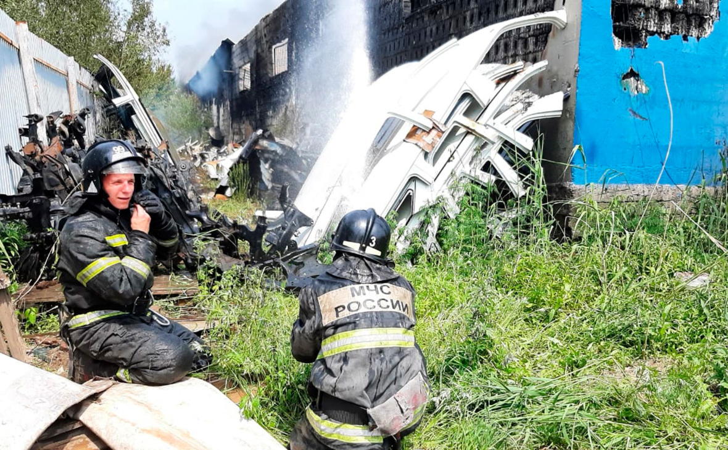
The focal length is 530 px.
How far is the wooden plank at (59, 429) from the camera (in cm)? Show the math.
Opposite edges: (37, 440), (82, 424)
Actual size ≈ 20.6 cm
Size in pixels = √((82 − 37)² + (440 − 424)²) = 48 px
Distance = focal length × actual size / size in pixels = 530 × 20.6 / 48 = 227.5 cm
